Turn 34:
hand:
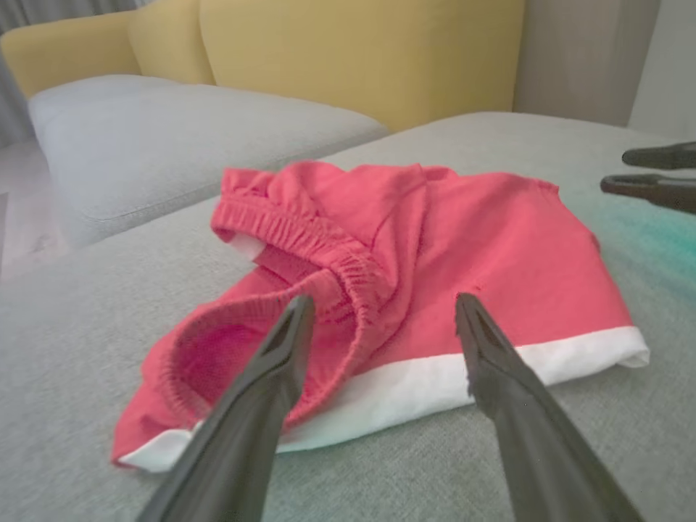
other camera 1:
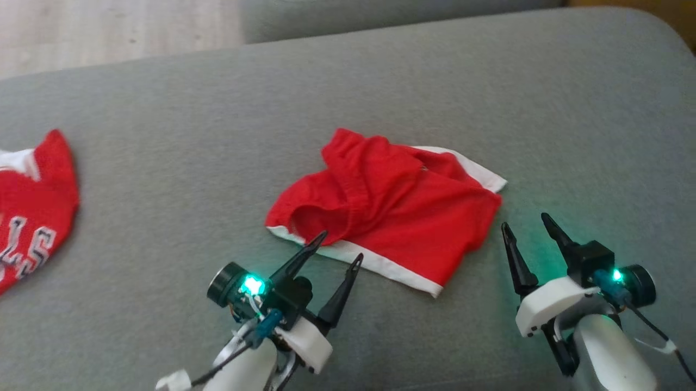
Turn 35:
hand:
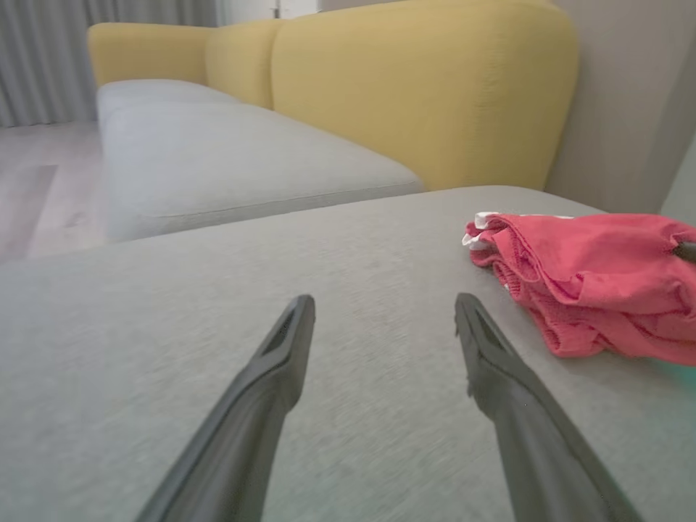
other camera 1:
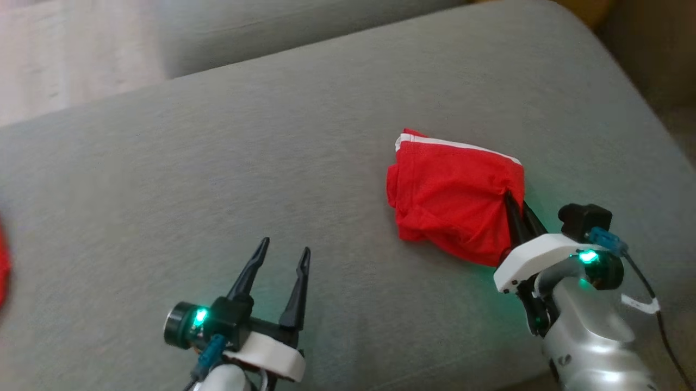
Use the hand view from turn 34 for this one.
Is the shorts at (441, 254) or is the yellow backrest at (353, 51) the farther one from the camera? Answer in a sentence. The yellow backrest is the more distant one.
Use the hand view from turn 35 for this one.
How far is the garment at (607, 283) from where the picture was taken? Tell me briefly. 19.6 cm, roughly.
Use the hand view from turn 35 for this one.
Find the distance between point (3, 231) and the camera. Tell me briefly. Roughly 121.3 cm from the viewpoint.
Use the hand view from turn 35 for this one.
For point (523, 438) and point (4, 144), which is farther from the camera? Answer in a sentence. It would be point (4, 144).
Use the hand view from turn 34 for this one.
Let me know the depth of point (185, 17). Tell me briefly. About 144.5 cm.
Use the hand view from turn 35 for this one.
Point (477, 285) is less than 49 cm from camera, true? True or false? True
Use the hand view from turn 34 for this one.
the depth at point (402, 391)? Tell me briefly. About 14.5 cm from the camera.
